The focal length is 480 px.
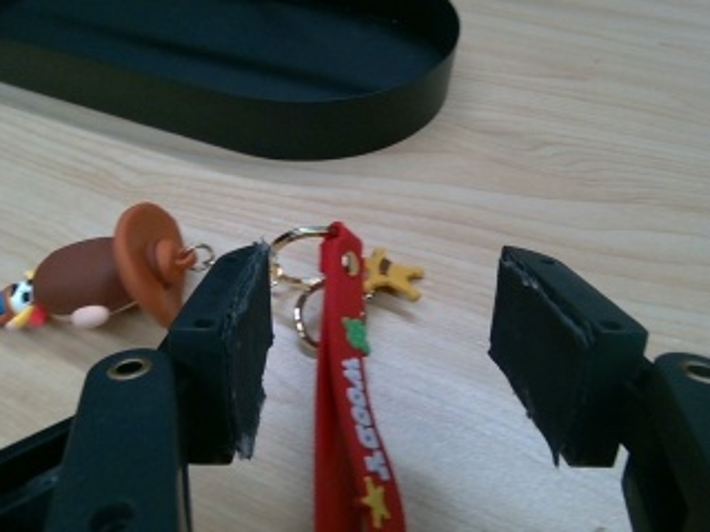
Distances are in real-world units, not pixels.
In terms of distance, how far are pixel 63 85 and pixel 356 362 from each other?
205mm

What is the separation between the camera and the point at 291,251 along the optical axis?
0.181m

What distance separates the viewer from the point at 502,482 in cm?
13.1

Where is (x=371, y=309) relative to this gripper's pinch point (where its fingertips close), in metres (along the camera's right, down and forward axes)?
(0.000, 0.008, 0.053)

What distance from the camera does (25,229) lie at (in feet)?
0.601

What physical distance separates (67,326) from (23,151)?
0.351ft

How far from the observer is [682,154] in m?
0.227

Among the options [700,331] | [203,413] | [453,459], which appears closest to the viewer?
[203,413]

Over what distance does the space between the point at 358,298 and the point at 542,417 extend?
0.073 m

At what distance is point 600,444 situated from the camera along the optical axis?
77mm

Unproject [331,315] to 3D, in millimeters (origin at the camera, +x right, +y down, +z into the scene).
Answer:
(-7, 14, 134)

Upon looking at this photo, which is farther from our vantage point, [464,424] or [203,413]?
[464,424]

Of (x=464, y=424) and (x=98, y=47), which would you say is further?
(x=98, y=47)

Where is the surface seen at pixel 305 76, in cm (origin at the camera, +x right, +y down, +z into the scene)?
(-2.7, -10.1, 25.6)

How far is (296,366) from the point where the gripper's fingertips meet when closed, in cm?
5.2

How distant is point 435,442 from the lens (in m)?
0.138

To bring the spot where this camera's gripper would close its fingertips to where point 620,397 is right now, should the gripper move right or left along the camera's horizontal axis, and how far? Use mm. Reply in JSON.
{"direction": "right", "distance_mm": 34}

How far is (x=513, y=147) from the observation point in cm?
22.6

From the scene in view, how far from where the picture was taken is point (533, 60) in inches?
11.00

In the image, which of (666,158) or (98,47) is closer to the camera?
(666,158)

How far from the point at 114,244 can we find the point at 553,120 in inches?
8.22

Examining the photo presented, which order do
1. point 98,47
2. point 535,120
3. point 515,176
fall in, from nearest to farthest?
point 515,176 → point 535,120 → point 98,47

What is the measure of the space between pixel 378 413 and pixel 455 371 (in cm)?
2.9

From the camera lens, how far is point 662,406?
0.212ft

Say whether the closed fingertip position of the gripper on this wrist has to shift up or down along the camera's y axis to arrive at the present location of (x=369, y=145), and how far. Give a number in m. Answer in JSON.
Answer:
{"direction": "up", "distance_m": 0.060}

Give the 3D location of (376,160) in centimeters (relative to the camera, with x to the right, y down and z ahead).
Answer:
(0.9, -4.7, 21.7)

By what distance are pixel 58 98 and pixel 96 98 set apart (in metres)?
0.029
